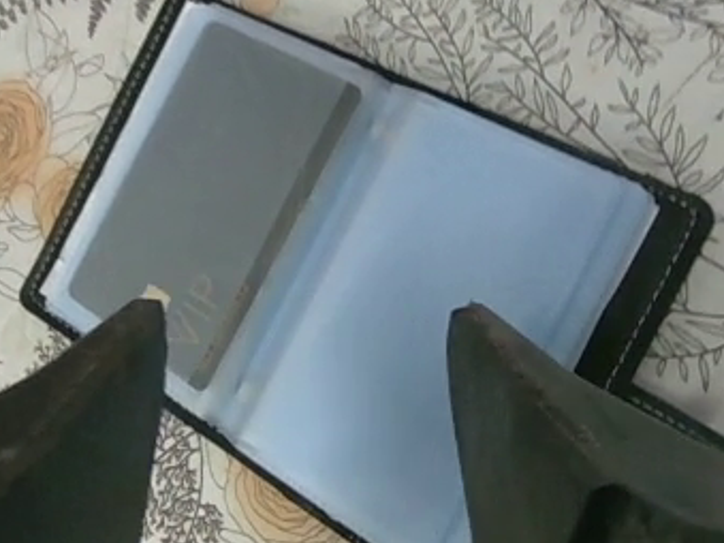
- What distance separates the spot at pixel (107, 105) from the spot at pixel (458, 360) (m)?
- About 0.174m apart.
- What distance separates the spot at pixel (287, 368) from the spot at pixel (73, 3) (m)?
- About 0.145m apart.
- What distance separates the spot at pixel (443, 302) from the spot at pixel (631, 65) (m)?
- About 0.069m apart.
